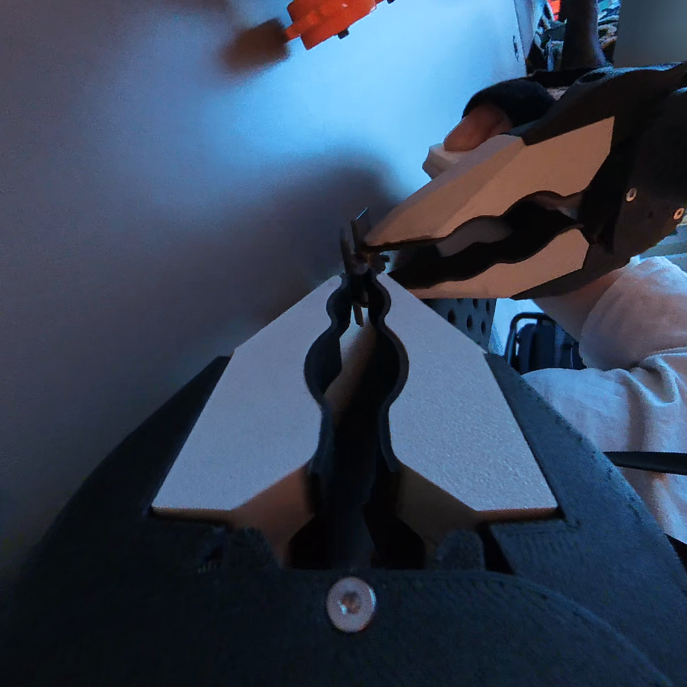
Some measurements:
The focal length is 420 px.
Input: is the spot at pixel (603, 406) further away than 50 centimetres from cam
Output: no
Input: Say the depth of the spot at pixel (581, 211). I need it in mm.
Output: The camera is 179 millimetres from the spot at pixel (581, 211).
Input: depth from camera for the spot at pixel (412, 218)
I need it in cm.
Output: Depth: 14.2 centimetres.
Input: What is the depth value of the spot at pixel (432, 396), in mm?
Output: Estimated at 85 millimetres.
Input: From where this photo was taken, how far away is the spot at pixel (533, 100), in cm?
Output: I'd estimate 15.0 centimetres.
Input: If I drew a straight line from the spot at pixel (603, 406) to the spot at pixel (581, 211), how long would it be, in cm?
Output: approx 19.6 centimetres
